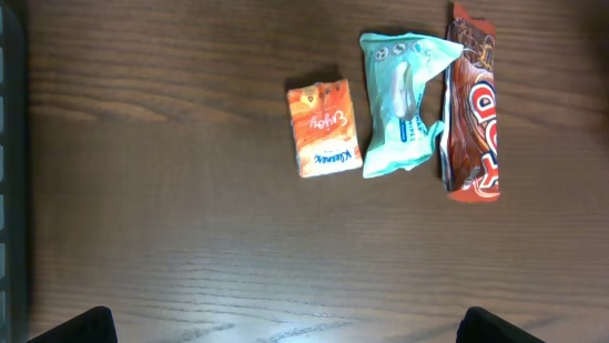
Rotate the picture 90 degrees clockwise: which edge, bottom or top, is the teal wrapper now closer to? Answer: bottom
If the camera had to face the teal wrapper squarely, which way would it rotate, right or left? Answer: right
